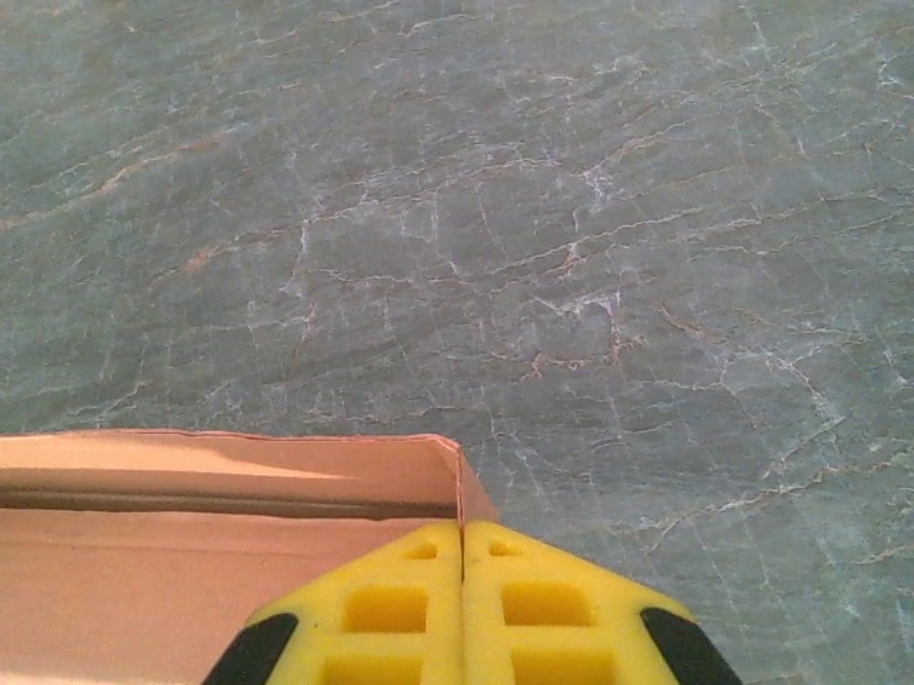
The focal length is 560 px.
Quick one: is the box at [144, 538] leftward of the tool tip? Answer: yes
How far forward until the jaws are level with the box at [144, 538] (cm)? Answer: 4.4
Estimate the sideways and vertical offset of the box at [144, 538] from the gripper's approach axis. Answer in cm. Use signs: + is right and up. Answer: -8.8, -4.4
